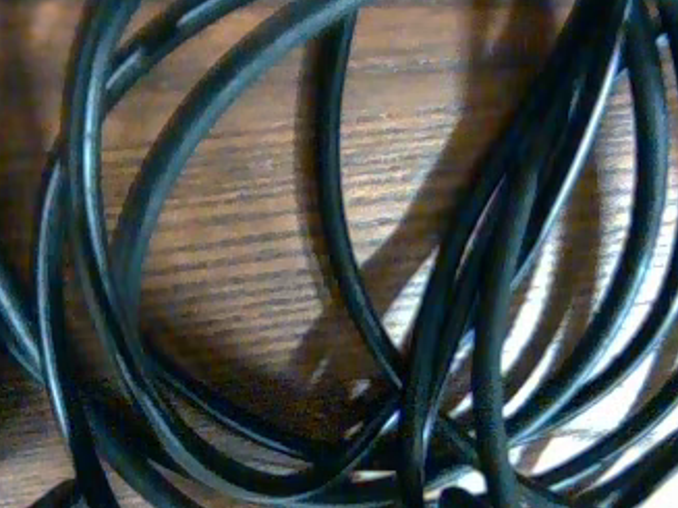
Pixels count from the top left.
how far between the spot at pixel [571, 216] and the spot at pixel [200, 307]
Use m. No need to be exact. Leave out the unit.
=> 0.06
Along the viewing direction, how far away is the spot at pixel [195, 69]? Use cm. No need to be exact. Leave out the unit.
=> 9
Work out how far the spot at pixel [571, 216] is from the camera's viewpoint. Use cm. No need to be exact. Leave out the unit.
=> 11
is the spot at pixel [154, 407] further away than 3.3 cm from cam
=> Yes.
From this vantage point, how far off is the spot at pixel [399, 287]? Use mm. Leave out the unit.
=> 101
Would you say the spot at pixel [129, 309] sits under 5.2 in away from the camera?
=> Yes.
